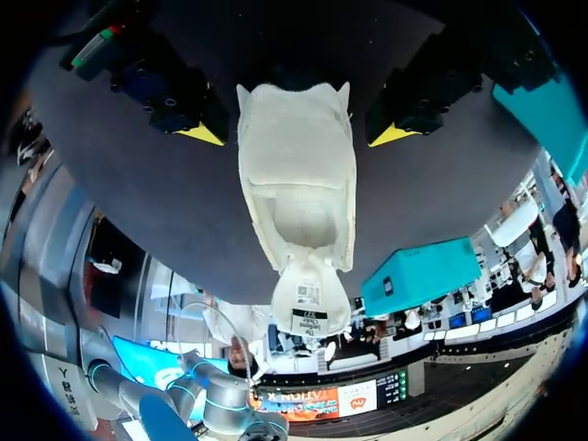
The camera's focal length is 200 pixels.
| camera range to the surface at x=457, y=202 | 28.3 cm. |
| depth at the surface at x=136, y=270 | 133.8 cm. |
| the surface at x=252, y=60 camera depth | 11.4 cm. |
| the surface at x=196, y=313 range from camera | 216.0 cm. |
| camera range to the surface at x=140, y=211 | 25.9 cm. |
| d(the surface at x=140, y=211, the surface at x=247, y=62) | 29.7 cm. |
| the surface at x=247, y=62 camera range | 11.5 cm. |
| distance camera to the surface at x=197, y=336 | 310.2 cm. |
